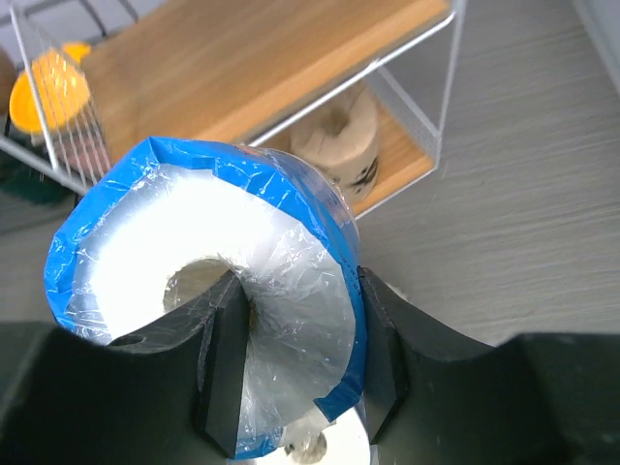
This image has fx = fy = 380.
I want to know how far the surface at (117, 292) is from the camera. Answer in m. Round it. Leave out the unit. 0.13
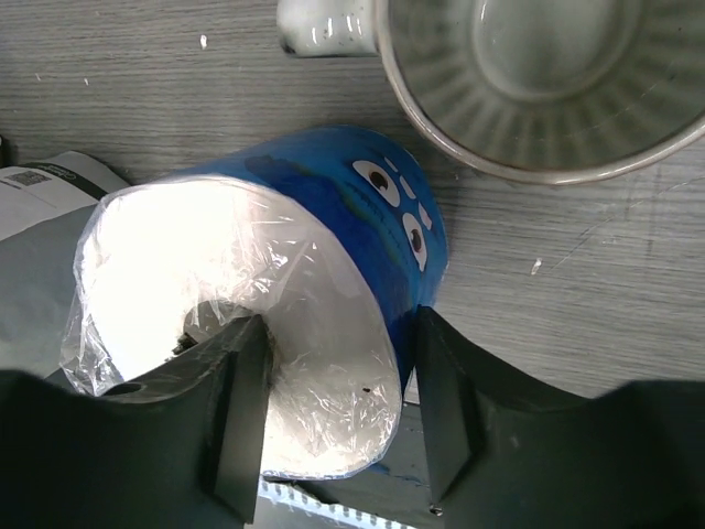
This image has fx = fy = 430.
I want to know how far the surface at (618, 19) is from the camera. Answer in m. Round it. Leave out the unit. 0.15
